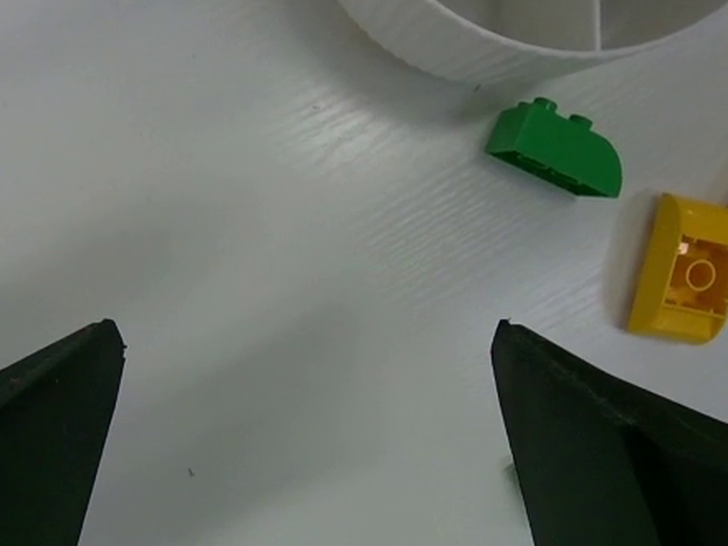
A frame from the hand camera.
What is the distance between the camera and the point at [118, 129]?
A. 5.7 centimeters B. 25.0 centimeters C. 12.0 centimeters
B

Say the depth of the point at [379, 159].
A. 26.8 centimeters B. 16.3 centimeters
A

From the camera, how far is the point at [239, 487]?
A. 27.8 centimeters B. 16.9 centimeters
A

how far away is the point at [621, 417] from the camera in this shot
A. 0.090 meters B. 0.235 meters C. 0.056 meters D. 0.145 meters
A

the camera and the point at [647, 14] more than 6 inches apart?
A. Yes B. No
A

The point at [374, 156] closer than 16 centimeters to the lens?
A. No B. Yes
A

